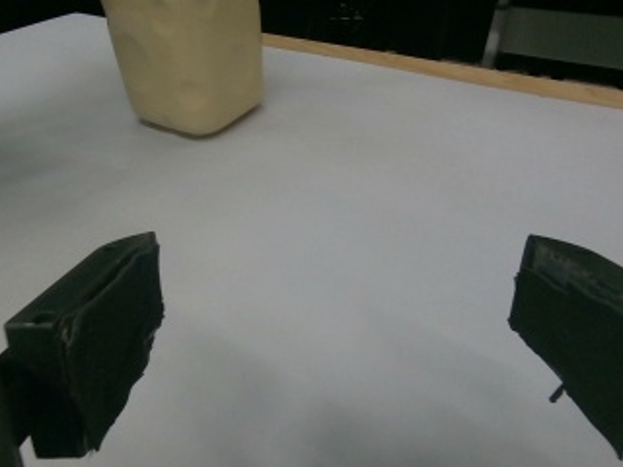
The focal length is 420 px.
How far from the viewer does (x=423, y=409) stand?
0.152 metres

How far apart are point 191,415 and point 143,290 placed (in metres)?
0.089

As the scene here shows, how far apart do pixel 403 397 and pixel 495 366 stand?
0.039 metres

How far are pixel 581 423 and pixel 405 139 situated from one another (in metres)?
0.199

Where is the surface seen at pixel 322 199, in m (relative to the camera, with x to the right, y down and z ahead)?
(0.006, -0.020, 0.244)

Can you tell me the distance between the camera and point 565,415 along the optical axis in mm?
151

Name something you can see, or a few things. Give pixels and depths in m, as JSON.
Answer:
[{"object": "container", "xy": [187, 59], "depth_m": 0.255}]

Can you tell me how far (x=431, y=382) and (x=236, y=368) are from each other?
7.4 cm

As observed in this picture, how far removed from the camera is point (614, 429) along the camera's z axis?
2.75 inches

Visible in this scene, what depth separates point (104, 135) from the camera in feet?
1.003

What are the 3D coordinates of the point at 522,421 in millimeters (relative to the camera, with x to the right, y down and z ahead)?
(73, 65, 149)

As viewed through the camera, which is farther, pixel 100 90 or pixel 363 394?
pixel 100 90

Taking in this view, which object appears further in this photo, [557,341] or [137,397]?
[137,397]

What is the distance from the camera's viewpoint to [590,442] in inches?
5.67

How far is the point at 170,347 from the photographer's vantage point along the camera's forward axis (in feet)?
0.558

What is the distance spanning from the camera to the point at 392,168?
0.268 m

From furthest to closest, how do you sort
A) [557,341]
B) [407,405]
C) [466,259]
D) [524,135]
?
[524,135], [466,259], [407,405], [557,341]

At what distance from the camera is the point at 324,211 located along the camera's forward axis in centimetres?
23.6
